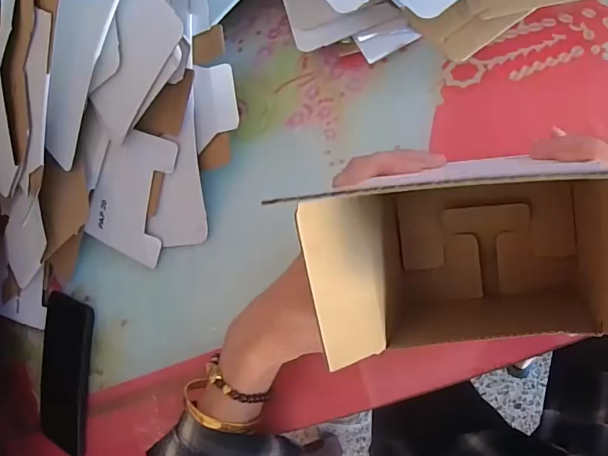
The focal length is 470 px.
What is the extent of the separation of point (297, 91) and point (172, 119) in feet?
0.347

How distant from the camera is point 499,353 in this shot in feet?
0.897

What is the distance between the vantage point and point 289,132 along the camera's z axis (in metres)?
0.374

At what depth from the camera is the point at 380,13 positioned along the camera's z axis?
0.333 meters

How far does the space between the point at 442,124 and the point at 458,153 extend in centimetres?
2.8

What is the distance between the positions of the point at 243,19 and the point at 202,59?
91 mm

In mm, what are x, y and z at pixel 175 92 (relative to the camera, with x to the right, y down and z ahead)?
(-109, -110, 362)

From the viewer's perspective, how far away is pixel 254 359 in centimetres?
28.8

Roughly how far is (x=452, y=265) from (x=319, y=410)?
0.138 meters

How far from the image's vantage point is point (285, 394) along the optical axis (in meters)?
0.316

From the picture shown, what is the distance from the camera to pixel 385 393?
30.3 centimetres

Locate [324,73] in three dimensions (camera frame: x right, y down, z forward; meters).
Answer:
(0.013, -0.128, 0.374)

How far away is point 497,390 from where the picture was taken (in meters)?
1.002

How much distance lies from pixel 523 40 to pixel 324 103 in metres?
0.165

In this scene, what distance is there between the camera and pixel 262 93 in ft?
1.296

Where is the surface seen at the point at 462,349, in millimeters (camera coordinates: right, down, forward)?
(101, 79, 282)

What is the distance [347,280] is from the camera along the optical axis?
0.215 meters
